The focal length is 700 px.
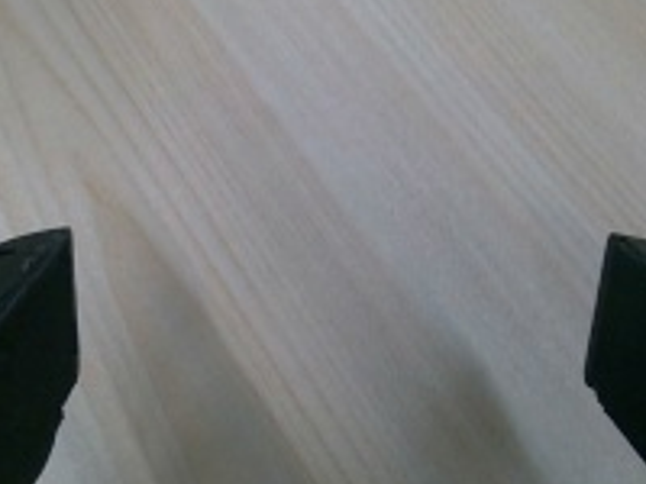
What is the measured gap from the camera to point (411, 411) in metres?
0.127

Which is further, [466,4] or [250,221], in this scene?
[466,4]

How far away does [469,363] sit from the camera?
5.16 inches

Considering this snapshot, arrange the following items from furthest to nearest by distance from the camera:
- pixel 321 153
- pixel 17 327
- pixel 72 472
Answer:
pixel 321 153
pixel 72 472
pixel 17 327

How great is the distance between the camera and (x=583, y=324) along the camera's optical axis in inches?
5.33

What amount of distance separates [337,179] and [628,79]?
0.067 m

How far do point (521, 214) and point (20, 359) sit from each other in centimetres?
10.0

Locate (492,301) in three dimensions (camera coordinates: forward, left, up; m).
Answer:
(0.135, -0.031, -0.011)

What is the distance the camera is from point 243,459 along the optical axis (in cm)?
12.2

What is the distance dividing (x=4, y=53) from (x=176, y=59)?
1.49 inches

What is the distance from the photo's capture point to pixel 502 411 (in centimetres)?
12.9

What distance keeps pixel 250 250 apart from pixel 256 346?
0.019 m

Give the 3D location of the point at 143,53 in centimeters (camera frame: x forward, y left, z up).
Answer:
(14.9, 3.9, 4.1)

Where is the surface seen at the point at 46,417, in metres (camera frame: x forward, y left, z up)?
(0.082, 0.033, -0.021)

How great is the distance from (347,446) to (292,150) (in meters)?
0.058

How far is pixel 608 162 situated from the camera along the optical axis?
14.7 centimetres

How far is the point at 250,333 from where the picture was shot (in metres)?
0.130

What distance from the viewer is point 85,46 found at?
148 millimetres

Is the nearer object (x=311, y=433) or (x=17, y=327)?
(x=17, y=327)

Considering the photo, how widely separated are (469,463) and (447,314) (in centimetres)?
2.6

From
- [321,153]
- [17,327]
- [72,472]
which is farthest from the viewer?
[321,153]

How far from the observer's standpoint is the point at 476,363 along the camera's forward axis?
13.1 cm
